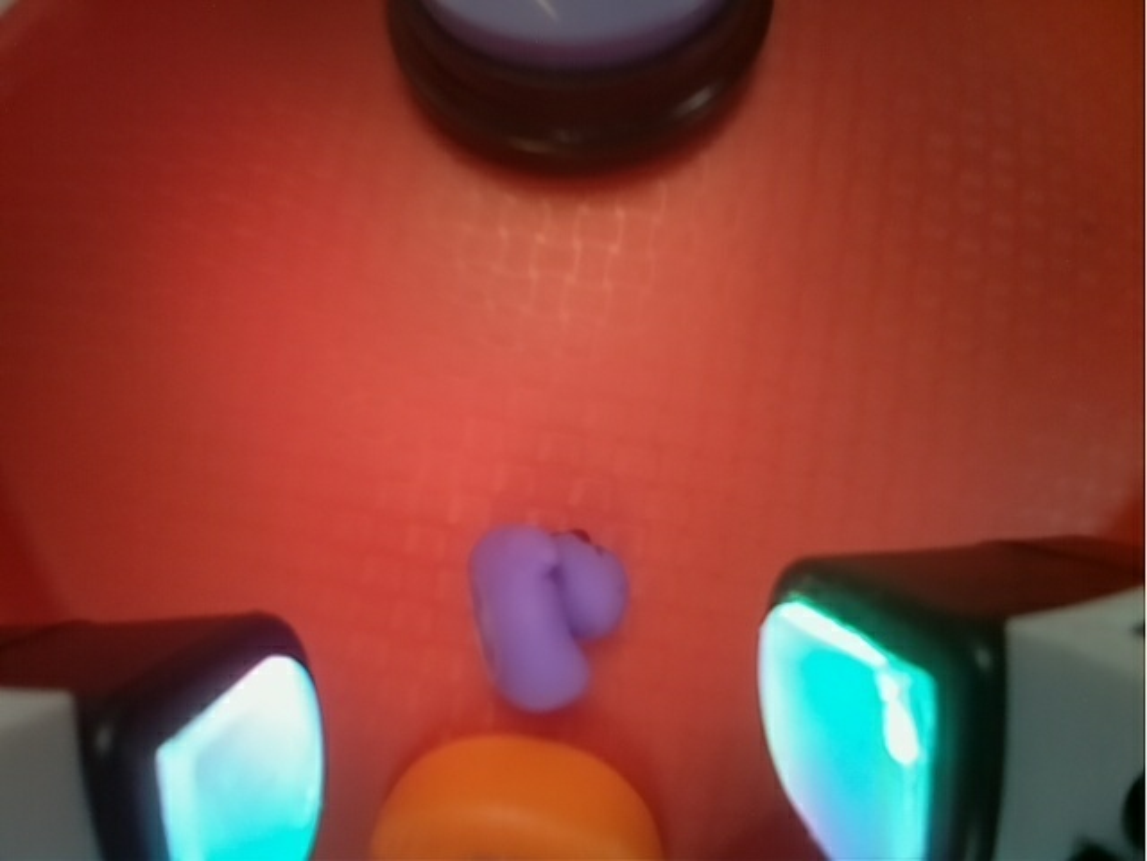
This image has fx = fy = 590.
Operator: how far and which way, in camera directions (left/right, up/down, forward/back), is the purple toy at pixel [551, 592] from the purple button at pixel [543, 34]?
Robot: 1 mm to the right, then 98 mm down, then 1 mm forward.
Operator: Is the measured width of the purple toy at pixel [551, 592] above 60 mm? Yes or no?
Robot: No.
